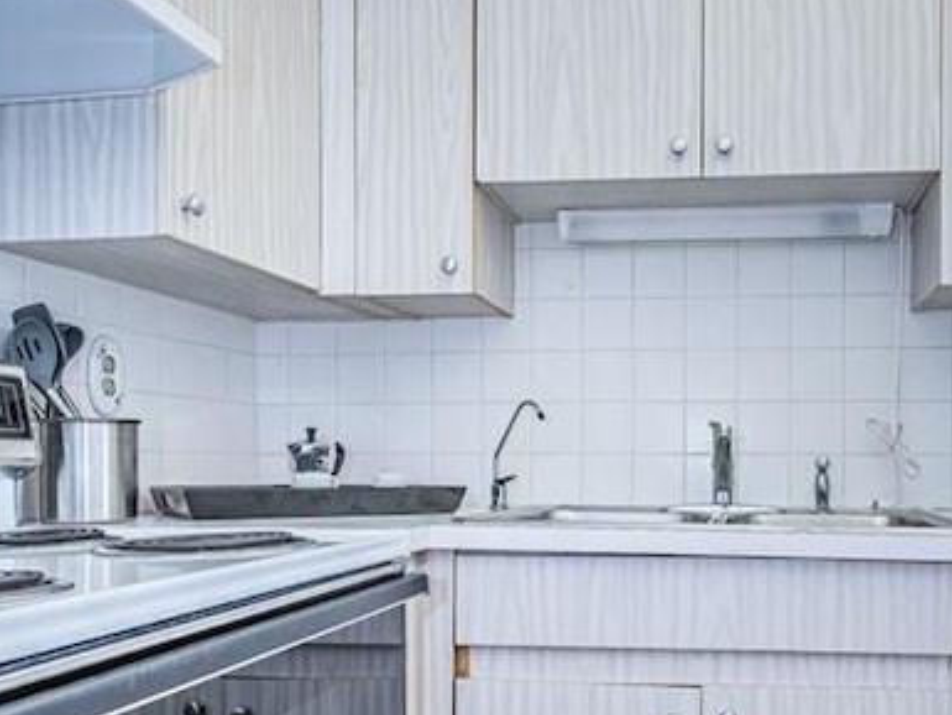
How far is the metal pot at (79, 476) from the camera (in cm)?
180.3
